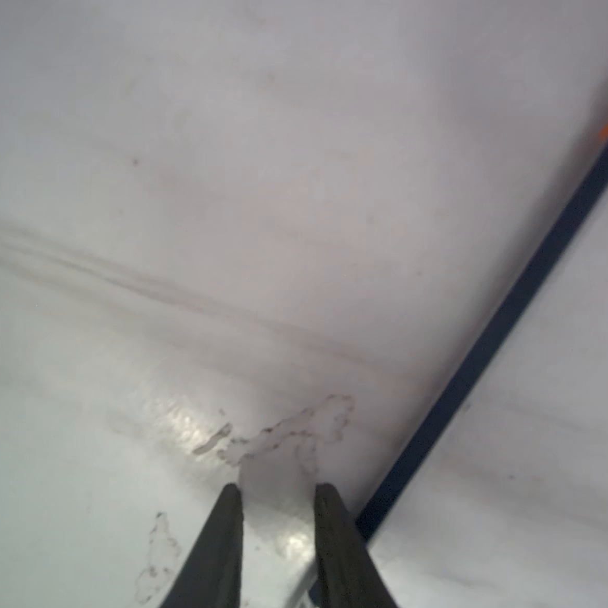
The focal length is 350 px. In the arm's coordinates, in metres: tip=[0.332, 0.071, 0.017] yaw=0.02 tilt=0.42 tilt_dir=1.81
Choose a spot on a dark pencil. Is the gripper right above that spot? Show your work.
Dark pencil: at (499, 323)
Where the gripper would land: (284, 501)
Offset right in the image ~ 0.053 m
Offset up in the image ~ 0.047 m
Image right, in the arm's axes = (cos(yaw), sin(yaw)) = (cos(0.02), sin(0.02)) = (1.000, 0.020)
Image up, in the arm's axes = (-sin(yaw), cos(yaw)) = (-0.020, 1.000)
Move = offset right * image right + offset up * image up = 0.053 * (1.000, 0.020) + 0.047 * (-0.020, 1.000) = (0.052, 0.048) m
Goal = tip + move = (0.332, 0.071) + (0.052, 0.048) = (0.384, 0.119) m
Distance to move = sqrt(0.052**2 + 0.048**2) = 0.071 m
Lined up (within 0.02 m)? 0.071 >= 0.02, so no
